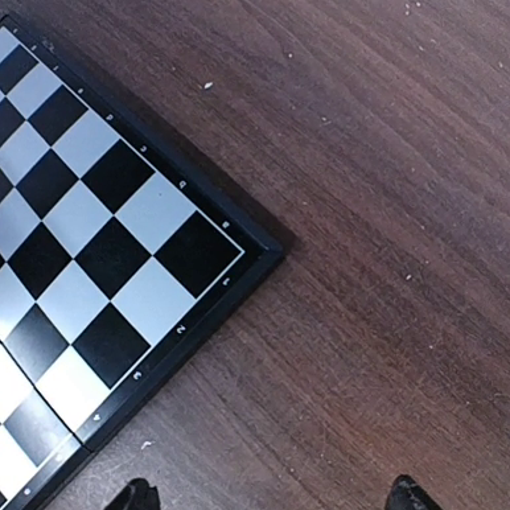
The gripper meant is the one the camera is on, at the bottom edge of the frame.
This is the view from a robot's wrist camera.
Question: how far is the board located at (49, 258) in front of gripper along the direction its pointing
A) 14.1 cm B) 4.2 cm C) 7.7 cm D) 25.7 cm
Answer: A) 14.1 cm

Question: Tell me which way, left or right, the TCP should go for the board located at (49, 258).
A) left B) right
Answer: A) left

